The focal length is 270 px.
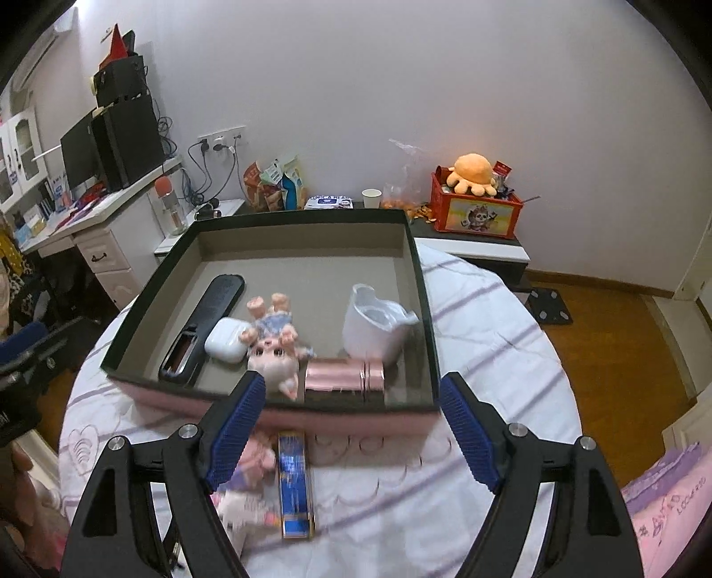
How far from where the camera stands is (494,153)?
88.8 cm

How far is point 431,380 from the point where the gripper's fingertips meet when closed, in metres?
0.066

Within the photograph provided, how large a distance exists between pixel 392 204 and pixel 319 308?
0.865 metres

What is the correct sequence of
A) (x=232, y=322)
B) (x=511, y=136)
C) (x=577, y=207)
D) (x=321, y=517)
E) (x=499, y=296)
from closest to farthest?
(x=321, y=517) < (x=232, y=322) < (x=499, y=296) < (x=511, y=136) < (x=577, y=207)

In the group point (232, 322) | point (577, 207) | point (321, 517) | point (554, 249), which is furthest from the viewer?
point (554, 249)

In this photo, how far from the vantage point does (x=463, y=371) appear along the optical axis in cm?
22.0

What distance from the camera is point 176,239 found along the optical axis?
0.956 m

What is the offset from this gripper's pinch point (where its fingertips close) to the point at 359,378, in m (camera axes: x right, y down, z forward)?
(0.004, 0.011, 0.043)

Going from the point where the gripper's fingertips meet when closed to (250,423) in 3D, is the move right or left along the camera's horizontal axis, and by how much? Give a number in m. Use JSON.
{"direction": "left", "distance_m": 0.038}

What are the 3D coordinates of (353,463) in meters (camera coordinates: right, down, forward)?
(0.002, 0.114, 0.174)

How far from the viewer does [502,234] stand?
36.10 inches

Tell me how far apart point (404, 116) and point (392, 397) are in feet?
3.357

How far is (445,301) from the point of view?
277 millimetres

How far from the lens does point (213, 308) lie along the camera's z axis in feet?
0.864

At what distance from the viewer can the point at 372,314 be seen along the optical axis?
0.712 feet

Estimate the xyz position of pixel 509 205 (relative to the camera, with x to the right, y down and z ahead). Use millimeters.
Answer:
(571, -357, 824)

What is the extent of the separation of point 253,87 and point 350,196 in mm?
641

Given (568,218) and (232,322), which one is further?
(568,218)

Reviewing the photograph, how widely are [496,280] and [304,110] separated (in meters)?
0.977

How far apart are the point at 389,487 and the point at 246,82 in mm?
1250

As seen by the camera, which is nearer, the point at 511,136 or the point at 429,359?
the point at 429,359

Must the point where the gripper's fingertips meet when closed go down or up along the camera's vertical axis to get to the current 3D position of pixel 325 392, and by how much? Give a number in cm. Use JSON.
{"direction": "down", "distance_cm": 1.9}

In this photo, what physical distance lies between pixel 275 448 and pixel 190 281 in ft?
0.818

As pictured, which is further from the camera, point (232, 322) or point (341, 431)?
point (232, 322)

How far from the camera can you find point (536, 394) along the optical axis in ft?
0.636

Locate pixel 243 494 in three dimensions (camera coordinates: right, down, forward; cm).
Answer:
(-6.7, 11.8, 13.1)

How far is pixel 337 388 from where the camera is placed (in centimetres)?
16.9
